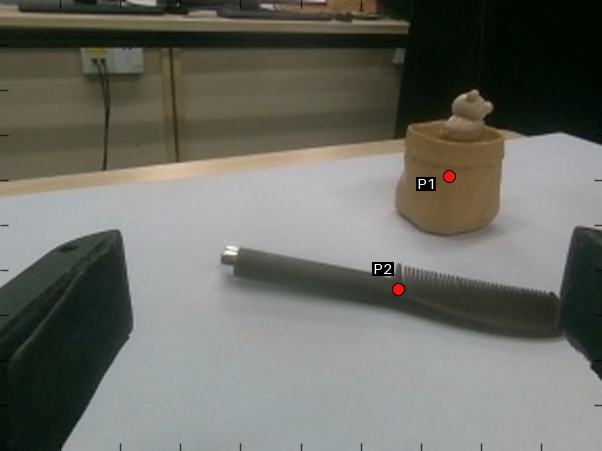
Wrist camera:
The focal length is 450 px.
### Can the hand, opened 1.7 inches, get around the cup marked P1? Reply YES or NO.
NO

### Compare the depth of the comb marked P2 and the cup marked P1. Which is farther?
cup

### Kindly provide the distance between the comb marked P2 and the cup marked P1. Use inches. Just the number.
4

